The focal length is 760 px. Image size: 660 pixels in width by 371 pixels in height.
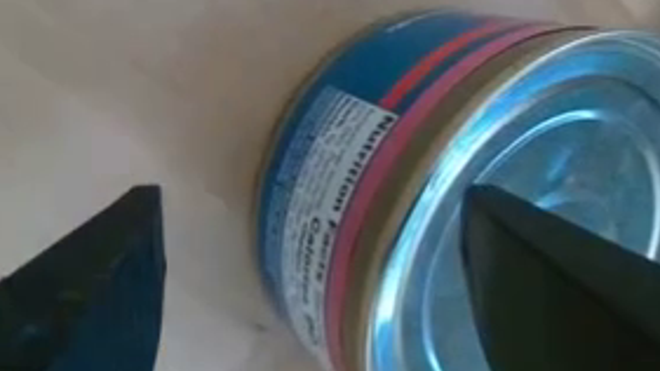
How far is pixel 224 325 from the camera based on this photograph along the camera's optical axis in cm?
16.1

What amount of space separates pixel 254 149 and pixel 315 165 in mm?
17

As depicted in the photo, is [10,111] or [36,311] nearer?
[36,311]

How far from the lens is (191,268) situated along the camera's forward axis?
151 mm

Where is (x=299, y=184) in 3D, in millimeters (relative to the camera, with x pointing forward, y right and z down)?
(141, -6, 0)

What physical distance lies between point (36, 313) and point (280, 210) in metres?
0.080

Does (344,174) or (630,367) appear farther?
(344,174)

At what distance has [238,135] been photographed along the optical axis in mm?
147

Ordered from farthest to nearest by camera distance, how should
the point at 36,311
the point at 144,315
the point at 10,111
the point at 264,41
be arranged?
the point at 264,41, the point at 10,111, the point at 144,315, the point at 36,311

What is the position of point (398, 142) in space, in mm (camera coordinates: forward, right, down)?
(126, 11, -7)

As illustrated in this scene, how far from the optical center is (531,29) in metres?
0.133

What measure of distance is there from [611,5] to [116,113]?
0.127 metres

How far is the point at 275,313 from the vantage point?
16.7 cm

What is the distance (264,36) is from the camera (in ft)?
0.467

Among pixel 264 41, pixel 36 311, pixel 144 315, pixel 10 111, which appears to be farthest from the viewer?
pixel 264 41

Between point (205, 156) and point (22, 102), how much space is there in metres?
0.037

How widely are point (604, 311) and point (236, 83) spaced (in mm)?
84

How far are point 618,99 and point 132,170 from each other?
0.087m

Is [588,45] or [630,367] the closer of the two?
[630,367]

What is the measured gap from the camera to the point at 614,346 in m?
0.077

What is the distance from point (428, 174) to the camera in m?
0.122

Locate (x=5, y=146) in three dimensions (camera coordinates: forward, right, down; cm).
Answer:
(12.2, -5.5, -0.6)

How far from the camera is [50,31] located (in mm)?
120
